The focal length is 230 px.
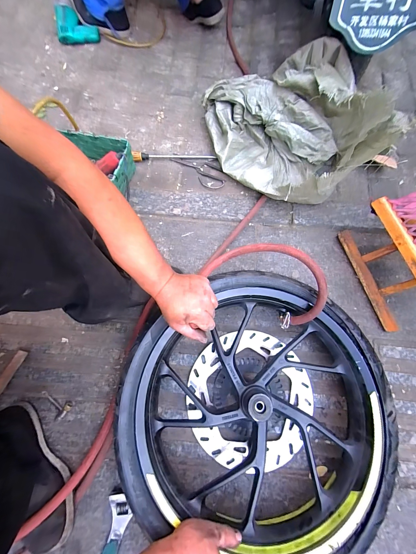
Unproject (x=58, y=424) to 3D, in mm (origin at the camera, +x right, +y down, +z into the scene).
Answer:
(-333, 328, 543)

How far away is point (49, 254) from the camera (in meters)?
0.22

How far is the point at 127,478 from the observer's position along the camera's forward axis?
0.41 m

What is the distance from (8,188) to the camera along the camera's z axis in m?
0.17

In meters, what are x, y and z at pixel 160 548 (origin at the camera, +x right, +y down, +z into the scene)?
(-0.065, 0.373, 0.339)

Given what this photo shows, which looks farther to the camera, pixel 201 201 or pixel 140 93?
pixel 140 93

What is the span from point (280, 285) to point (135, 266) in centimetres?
30.6

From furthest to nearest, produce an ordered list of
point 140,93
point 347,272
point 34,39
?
point 34,39 → point 140,93 → point 347,272

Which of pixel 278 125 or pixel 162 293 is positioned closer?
pixel 162 293

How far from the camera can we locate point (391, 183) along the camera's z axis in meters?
0.74

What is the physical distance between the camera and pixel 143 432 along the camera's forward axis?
43.7 centimetres

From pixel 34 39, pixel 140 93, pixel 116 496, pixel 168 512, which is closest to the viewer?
pixel 168 512

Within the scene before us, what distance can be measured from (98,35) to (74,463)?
4.589 feet

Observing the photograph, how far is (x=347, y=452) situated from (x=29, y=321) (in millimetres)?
776

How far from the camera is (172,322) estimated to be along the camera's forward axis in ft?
1.41

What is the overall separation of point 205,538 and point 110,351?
1.264 feet

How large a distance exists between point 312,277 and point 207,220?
34.6 cm

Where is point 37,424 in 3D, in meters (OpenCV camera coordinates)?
(-0.377, 0.325, 0.541)

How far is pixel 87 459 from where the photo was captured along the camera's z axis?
49.8 centimetres

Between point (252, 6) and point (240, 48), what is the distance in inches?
9.61

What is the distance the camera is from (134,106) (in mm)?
817

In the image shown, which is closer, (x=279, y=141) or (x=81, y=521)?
(x=81, y=521)

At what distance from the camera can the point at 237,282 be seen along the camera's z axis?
50.8 centimetres
